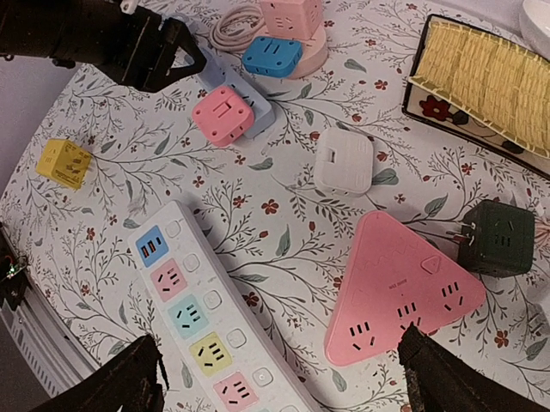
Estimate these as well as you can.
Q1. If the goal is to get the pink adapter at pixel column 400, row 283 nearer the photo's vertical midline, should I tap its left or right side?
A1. right

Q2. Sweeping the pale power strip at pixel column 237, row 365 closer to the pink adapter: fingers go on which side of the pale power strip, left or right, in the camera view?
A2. left

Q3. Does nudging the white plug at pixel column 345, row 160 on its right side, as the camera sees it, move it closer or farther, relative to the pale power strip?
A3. closer

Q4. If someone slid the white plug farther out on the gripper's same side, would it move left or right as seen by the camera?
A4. right

